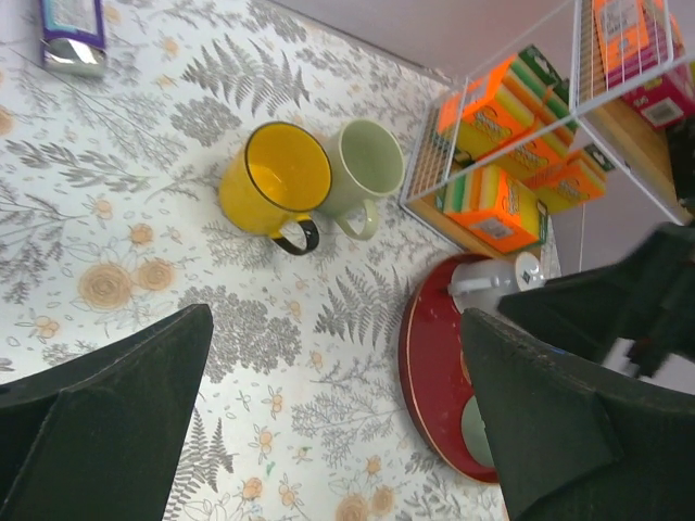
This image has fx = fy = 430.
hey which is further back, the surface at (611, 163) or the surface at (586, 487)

the surface at (611, 163)

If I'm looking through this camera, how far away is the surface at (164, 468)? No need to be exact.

11 centimeters

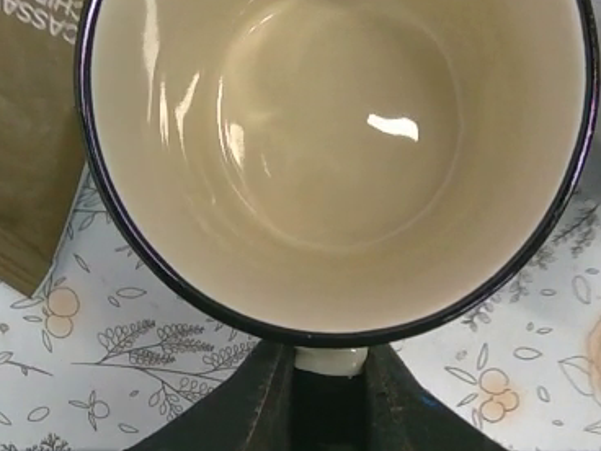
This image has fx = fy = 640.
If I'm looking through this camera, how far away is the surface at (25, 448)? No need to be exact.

21 centimeters

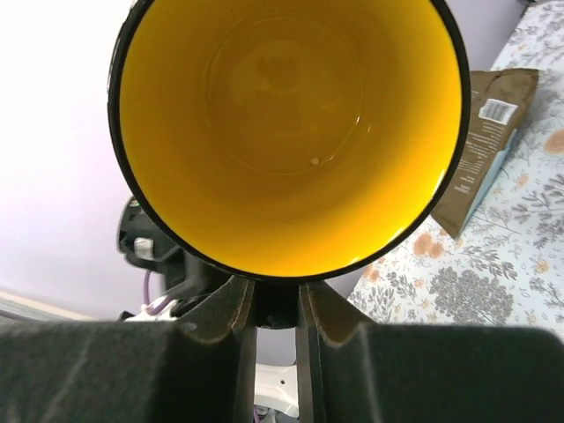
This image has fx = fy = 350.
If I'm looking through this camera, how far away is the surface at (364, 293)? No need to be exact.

76 centimeters

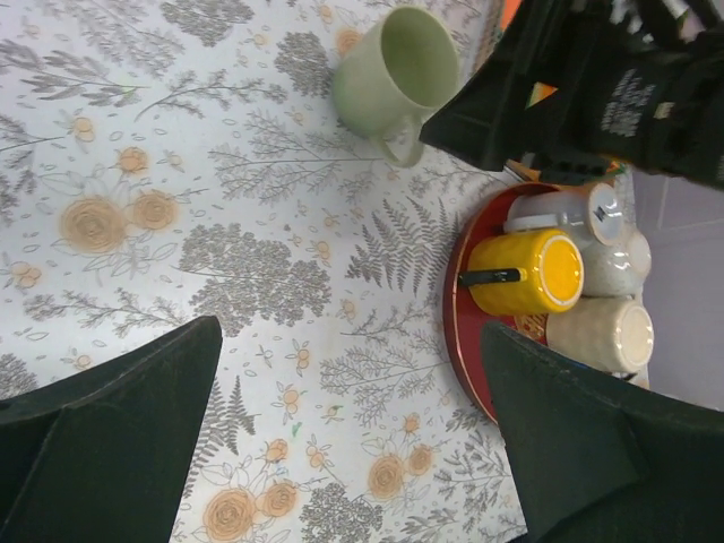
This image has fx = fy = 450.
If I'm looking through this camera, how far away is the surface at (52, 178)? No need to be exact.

30 centimeters

